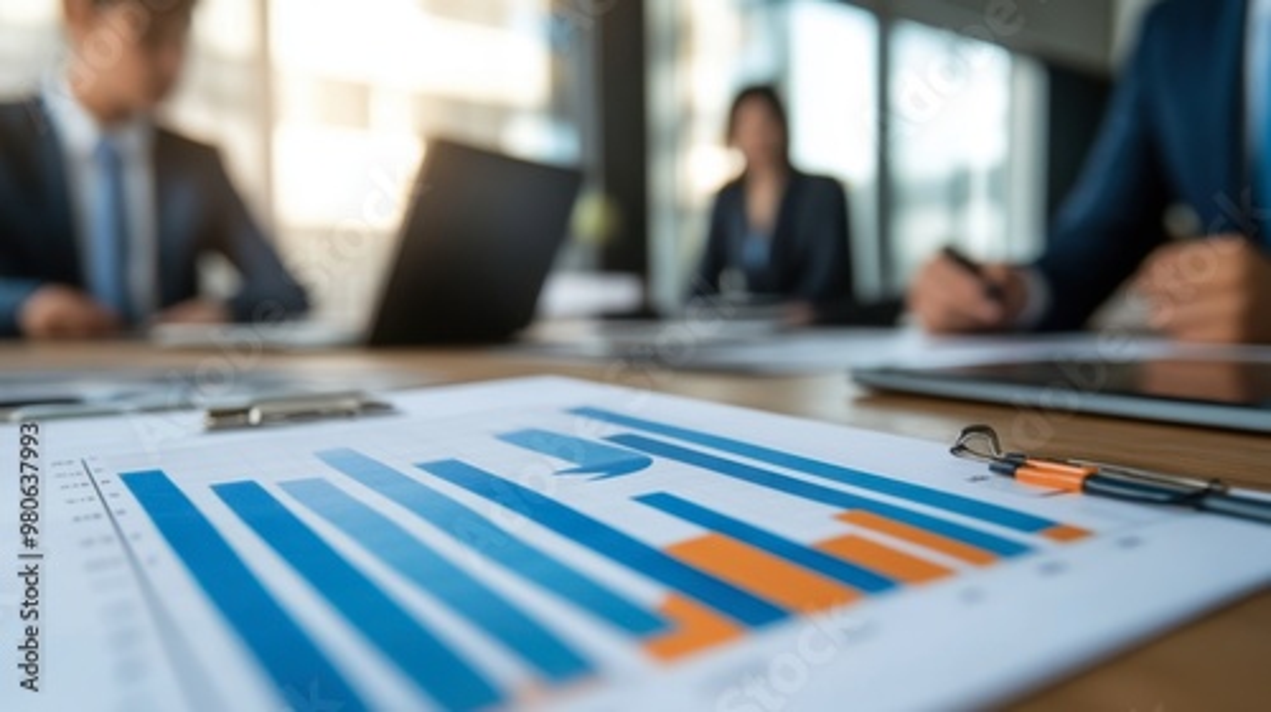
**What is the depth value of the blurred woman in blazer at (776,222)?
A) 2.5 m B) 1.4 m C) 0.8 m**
A

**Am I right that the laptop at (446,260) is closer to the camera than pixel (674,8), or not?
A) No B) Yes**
B

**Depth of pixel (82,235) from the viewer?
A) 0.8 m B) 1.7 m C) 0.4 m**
B

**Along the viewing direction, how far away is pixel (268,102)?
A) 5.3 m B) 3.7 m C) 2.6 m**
C

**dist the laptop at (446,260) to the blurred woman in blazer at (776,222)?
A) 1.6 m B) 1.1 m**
A

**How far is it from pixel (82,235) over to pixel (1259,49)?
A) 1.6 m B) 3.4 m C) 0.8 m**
A

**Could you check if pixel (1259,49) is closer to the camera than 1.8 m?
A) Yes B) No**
A

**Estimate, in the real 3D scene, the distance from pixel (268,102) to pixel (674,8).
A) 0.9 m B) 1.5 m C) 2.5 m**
B

